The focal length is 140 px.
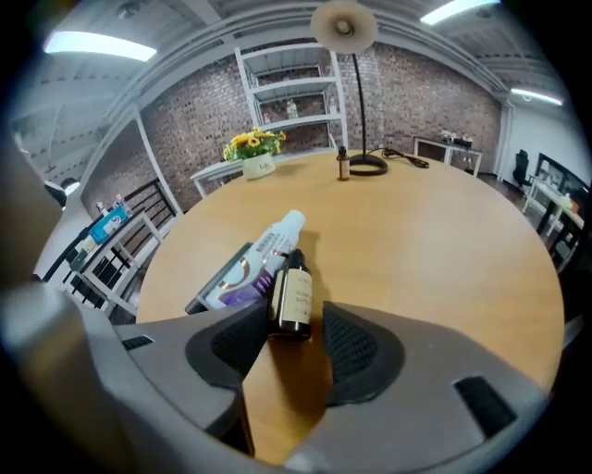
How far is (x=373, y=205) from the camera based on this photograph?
0.217 metres

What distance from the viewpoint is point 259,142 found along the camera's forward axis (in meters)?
0.415

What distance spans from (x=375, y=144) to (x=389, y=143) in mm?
298

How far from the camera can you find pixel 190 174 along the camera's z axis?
2.143 meters

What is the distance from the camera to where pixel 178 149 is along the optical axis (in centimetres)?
184.4

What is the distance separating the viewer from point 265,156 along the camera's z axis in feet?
1.587

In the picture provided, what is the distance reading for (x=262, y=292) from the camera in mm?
111

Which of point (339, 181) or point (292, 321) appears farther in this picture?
point (339, 181)

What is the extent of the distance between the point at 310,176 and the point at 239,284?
0.367 m

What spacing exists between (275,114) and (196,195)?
81.68 inches

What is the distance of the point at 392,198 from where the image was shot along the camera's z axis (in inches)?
8.91

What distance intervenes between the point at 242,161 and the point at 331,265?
0.504 meters

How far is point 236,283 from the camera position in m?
0.105

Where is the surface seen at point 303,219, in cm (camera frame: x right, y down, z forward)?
(1.4, -1.5, 18.4)

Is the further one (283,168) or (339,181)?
(283,168)

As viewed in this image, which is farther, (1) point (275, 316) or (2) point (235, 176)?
(2) point (235, 176)

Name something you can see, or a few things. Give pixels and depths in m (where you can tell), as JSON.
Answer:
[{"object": "small dark amber bottle", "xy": [291, 297], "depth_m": 0.101}, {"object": "white tube bottle", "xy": [264, 264], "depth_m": 0.118}, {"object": "flat dark box", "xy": [201, 299]}]

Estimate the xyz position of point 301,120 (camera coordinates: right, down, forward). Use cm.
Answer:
(8.4, -117.8, 125.4)
